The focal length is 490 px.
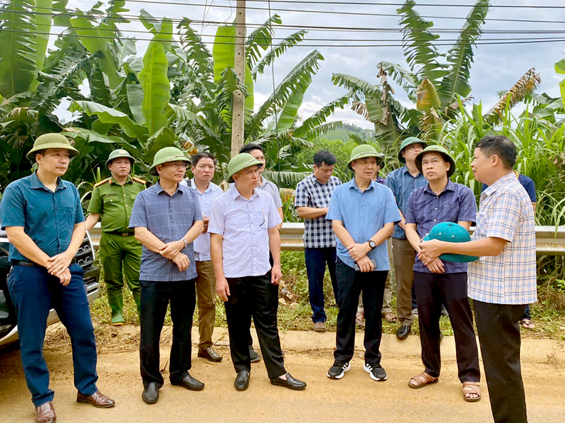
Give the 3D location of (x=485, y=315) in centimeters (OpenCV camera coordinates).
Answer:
(125, 64, 294)

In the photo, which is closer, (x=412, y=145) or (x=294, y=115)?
(x=412, y=145)

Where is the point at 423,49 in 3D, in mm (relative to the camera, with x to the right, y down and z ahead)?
(2927, -3364, 9954)

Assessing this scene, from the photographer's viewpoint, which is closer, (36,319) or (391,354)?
(36,319)

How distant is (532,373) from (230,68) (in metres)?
6.72

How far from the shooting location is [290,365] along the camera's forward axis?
4568 mm

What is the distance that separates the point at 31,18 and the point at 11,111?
6.56ft

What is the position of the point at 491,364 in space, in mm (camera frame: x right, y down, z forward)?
(1279, 937, 2929)

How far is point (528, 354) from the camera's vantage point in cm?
457

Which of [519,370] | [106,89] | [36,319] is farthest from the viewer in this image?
[106,89]

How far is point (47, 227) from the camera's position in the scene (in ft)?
12.0

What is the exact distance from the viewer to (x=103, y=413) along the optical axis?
366cm

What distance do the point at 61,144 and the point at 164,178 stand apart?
0.80m

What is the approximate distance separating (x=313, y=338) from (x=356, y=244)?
4.64 ft

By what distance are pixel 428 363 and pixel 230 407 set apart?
1.66m

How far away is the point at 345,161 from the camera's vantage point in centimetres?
1371

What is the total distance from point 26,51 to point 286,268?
302 inches

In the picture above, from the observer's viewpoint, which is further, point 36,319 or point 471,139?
point 471,139

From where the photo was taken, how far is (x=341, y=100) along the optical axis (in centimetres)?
1122

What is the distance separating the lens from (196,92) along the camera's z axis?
1149 cm

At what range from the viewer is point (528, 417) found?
339 centimetres

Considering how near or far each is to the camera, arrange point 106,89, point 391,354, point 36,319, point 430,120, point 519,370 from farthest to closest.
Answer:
1. point 106,89
2. point 430,120
3. point 391,354
4. point 36,319
5. point 519,370

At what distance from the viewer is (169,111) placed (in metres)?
10.1
